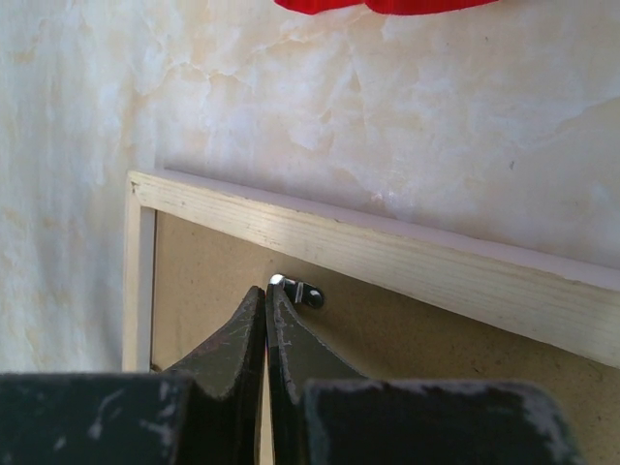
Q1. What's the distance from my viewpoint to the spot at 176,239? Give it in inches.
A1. 7.4 inches

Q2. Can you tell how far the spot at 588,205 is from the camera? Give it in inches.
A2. 4.0 inches

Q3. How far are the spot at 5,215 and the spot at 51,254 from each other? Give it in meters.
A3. 0.117 meters

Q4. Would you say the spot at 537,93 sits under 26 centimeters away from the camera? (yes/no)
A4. yes

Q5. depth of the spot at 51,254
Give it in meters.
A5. 0.314 meters

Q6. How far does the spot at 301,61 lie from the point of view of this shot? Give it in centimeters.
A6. 14.8 centimeters

